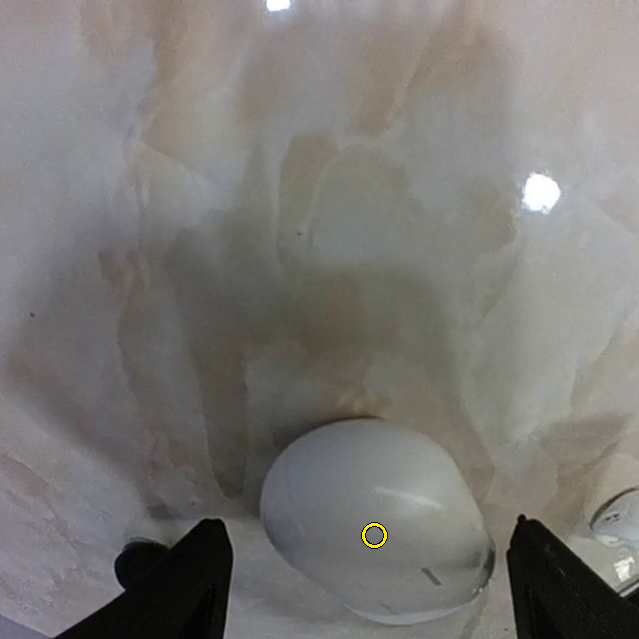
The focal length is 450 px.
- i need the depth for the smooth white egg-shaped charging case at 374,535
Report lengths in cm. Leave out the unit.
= 7
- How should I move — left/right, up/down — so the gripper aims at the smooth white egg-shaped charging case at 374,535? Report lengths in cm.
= 0 to the right; 2 up
